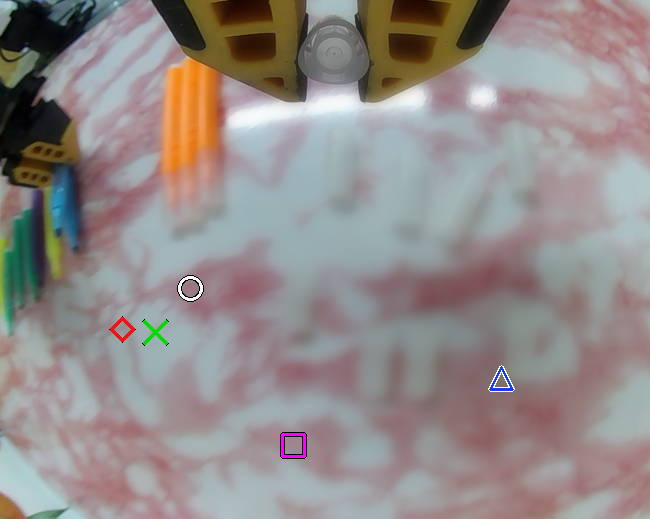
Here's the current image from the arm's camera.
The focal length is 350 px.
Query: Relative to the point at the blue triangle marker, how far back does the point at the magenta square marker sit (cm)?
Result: 3.1cm
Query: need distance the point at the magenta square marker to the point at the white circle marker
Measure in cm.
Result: 11.7cm
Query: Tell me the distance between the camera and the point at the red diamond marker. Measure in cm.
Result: 23.0cm
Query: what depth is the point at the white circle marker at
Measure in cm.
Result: 21.1cm
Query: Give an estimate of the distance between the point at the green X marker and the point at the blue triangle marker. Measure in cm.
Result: 21.8cm
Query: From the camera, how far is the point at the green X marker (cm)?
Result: 21.9cm
